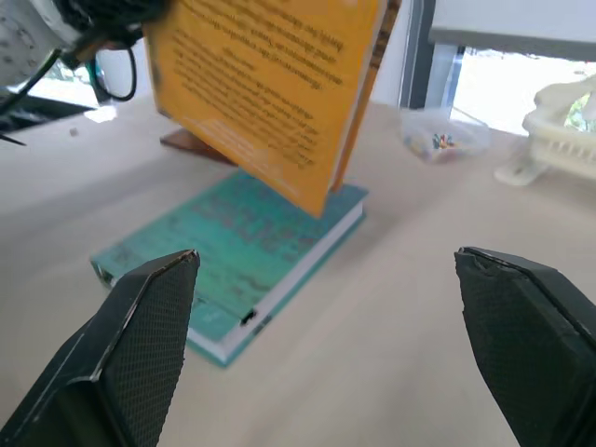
Pixel (271, 78) has a depth from the camera of 23.5 cm.
The distance from the camera to pixel (538, 353) is 6.5 cm.
Pixel (359, 313) appears at a camera distance of 31.1 cm.
